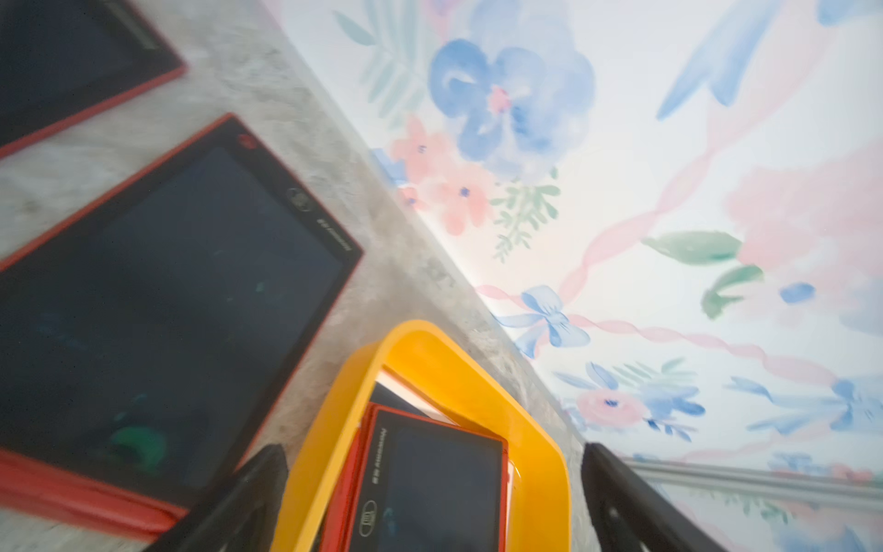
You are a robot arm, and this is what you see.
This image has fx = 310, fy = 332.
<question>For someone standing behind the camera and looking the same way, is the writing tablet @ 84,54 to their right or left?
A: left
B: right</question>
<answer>A</answer>
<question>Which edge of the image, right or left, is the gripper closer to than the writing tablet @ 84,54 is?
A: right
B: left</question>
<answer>A</answer>
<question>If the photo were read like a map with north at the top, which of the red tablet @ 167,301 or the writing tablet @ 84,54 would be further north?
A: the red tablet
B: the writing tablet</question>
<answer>B</answer>
